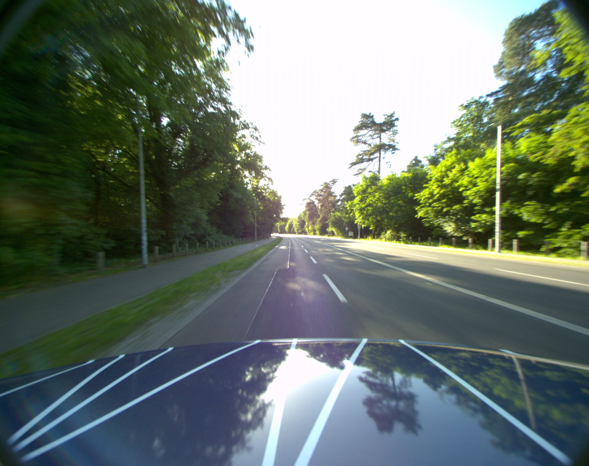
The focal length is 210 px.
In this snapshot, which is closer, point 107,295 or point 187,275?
point 107,295

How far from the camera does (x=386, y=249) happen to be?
56.9 feet

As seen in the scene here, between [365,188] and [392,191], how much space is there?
16.8 ft

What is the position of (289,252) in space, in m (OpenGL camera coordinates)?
(-0.48, -1.46, -17.34)

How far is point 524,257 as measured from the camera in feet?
41.8

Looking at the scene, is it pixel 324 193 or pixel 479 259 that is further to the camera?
pixel 324 193

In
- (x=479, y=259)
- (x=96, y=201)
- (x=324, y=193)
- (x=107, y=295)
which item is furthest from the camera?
(x=324, y=193)

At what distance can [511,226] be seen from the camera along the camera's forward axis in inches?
594

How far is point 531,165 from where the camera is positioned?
14.6 metres

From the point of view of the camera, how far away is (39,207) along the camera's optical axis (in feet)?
19.3

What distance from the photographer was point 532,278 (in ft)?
21.8

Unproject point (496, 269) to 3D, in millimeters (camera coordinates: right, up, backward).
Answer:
(7894, -1352, -8126)

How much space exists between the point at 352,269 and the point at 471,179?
14.9 m

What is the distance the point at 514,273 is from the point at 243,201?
99.7 ft

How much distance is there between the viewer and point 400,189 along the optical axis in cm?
2863

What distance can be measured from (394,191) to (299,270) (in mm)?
25160

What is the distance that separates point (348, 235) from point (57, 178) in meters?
59.3

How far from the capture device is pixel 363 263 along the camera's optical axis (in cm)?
1077

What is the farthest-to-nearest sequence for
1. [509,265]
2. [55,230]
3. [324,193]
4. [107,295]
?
[324,193] > [509,265] > [55,230] > [107,295]

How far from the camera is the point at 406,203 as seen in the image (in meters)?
28.0

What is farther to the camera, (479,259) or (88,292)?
(479,259)

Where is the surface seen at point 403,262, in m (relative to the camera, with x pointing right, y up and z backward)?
(5.52, -1.37, -10.59)

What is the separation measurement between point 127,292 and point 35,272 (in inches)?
117
